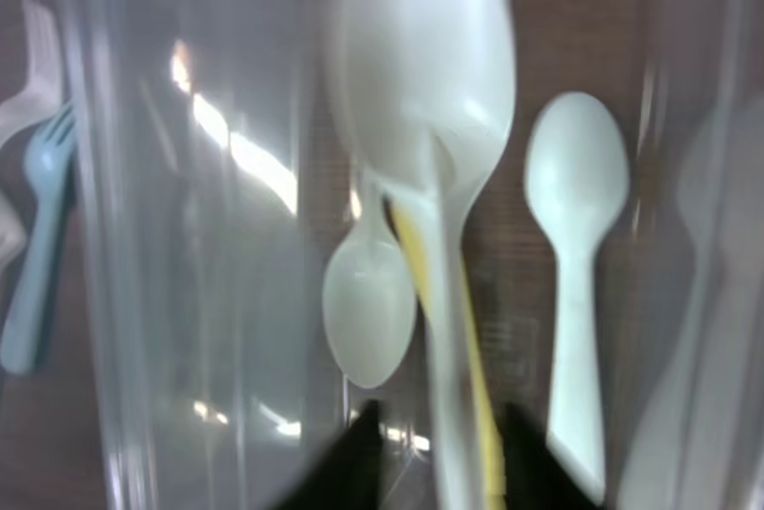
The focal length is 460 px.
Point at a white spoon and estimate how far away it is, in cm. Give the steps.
Pixel: (368, 288)
Opposite edges: (369, 176), (369, 387)
Size in the image = 387 − 176 = 211 px
True size ≈ 8.8 cm
Depth = focal length × true size ÷ size in the image = 460 × 8.8 ÷ 211 = 19.2 cm
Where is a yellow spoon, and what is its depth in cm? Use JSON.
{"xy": [409, 238], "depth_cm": 17.7}
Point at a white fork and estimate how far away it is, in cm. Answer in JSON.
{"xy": [36, 104], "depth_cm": 22.8}
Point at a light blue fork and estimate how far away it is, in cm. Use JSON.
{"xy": [51, 146], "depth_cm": 22.1}
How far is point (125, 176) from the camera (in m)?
0.220
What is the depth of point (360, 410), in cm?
20.5
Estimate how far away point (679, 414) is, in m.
0.171
